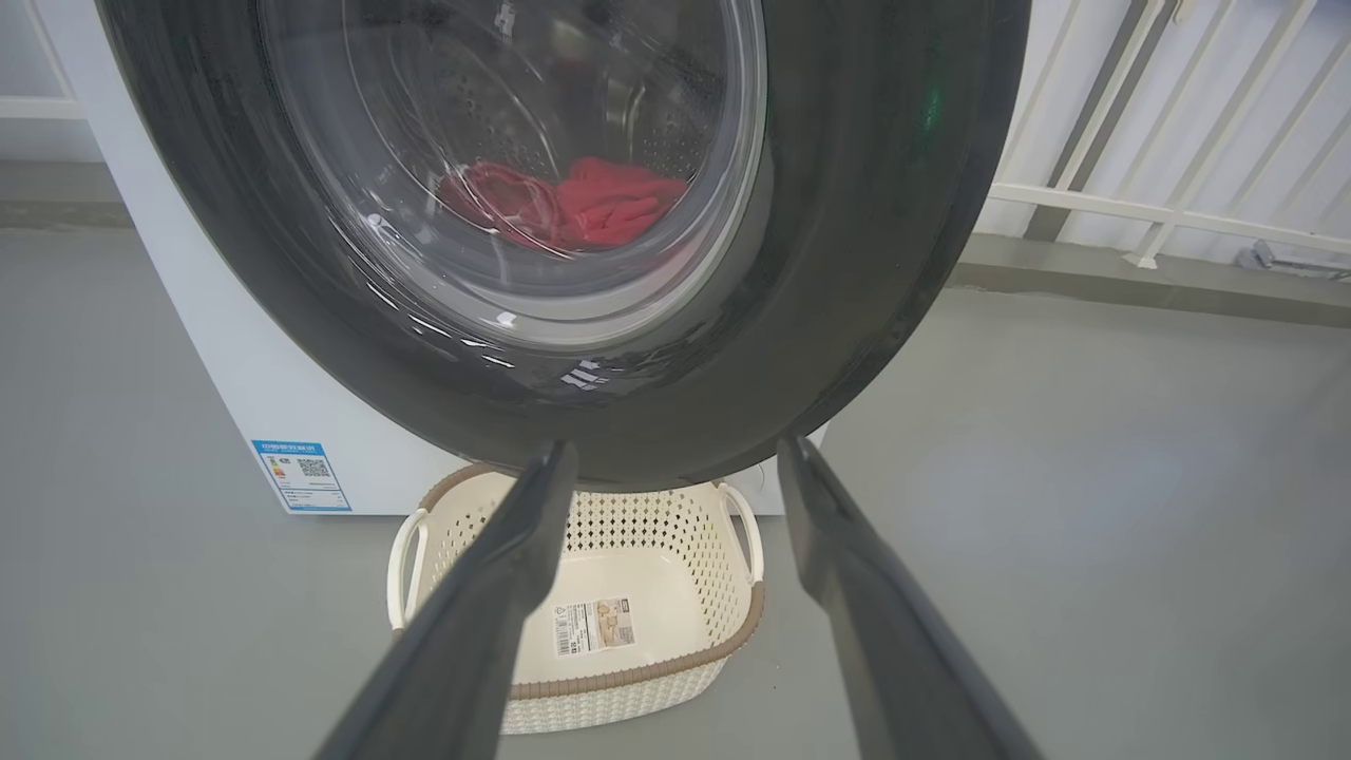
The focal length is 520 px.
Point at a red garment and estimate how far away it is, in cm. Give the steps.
Location: (616, 196)
Edge pixels: (611, 246), (626, 165)
Size in the image = √((626 - 611)² + (246 - 165)²) = 82 px
Real size ≈ 7.2 cm
Depth = focal length × real size / size in the image = 520 × 7.2 / 82 = 45.7 cm
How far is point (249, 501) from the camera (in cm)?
61.1
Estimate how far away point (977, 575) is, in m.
0.653
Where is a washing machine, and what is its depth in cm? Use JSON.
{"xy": [532, 223], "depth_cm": 47.4}
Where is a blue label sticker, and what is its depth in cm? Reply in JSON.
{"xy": [298, 466], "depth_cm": 53.2}
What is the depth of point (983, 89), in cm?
17.9
